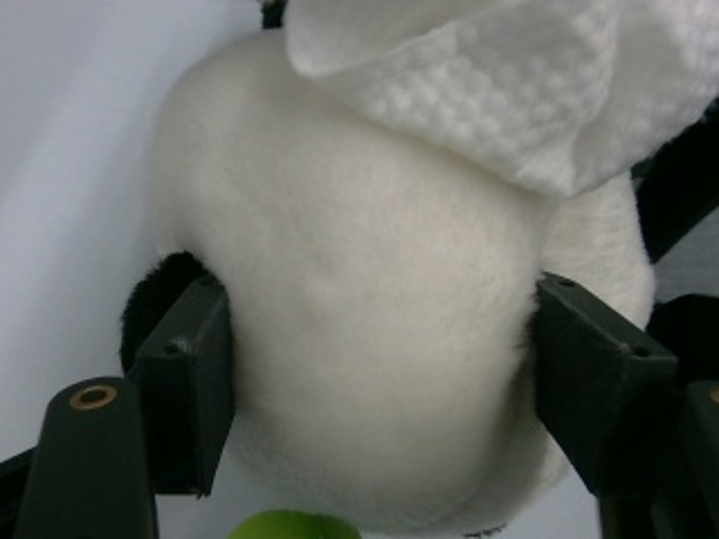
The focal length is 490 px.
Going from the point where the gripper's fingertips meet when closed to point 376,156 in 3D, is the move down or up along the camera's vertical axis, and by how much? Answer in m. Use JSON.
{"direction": "up", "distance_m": 0.025}

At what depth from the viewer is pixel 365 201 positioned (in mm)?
74

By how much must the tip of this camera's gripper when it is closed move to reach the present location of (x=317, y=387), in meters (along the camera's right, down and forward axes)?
(-0.011, 0.011, -0.037)

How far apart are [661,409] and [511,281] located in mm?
27

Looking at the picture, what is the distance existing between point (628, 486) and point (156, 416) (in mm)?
64

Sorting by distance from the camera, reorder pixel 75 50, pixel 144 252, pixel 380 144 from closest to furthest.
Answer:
1. pixel 380 144
2. pixel 144 252
3. pixel 75 50

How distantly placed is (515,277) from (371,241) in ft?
0.083

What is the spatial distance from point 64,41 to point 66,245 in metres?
0.111

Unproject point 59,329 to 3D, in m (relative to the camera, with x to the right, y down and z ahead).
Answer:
(-0.106, 0.021, 0.167)

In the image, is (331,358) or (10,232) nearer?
(331,358)

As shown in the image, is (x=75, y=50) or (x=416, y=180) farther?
(x=75, y=50)

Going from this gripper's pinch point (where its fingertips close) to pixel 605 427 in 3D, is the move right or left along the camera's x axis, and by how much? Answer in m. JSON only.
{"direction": "right", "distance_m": 0.029}

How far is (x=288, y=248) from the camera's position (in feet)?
0.249

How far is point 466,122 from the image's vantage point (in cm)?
7.2

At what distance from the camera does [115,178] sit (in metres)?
0.198

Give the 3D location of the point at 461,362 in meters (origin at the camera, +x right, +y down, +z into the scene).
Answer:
(0.016, 0.014, 0.077)

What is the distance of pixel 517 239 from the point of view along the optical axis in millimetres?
80

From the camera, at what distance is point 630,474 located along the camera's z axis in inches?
2.64

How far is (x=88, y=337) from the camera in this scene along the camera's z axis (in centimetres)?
16.8

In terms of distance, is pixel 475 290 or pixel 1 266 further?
pixel 1 266

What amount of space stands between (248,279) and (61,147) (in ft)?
0.556

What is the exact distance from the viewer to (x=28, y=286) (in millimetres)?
171

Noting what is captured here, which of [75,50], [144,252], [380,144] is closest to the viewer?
[380,144]

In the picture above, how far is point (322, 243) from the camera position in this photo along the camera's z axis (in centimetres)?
7.4

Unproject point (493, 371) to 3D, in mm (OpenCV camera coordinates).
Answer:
(21, 16, 80)

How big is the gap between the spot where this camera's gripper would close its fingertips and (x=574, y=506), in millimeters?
127
